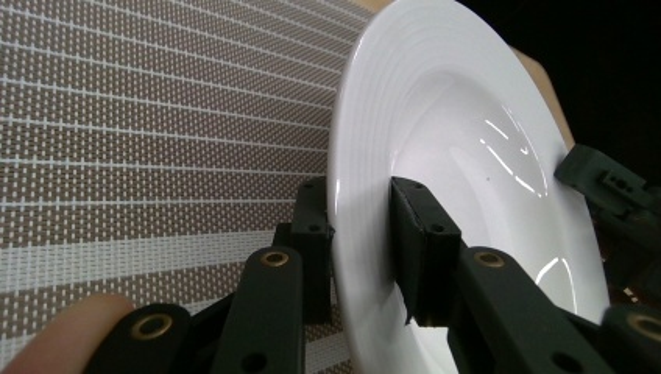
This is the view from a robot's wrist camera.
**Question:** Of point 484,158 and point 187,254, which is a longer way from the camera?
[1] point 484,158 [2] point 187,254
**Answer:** 1

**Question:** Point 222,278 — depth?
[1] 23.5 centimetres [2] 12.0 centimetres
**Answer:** 2

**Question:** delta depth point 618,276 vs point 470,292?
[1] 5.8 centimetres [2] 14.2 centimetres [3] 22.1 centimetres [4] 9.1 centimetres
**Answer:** 2

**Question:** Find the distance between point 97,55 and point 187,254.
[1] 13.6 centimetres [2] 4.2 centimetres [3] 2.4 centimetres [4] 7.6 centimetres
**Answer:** 4

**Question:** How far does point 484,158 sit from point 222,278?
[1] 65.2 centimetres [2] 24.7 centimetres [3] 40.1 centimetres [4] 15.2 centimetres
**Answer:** 4

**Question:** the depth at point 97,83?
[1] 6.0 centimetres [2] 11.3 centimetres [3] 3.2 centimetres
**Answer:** 2

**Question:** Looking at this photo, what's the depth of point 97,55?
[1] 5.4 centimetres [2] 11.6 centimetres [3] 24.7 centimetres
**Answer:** 2

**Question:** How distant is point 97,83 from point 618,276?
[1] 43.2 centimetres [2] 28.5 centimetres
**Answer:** 2

